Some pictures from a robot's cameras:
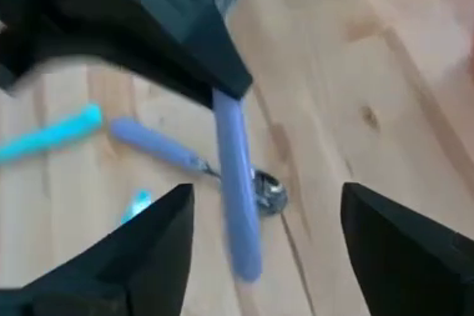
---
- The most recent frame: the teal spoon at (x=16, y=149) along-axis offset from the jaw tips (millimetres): 221
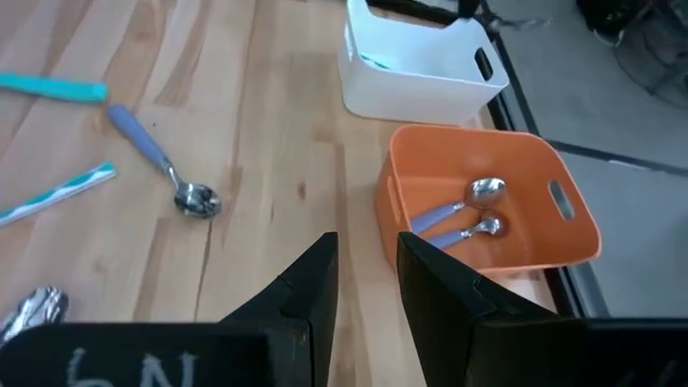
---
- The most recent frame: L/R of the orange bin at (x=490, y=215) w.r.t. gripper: right
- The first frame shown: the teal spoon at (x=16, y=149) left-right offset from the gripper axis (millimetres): left 201
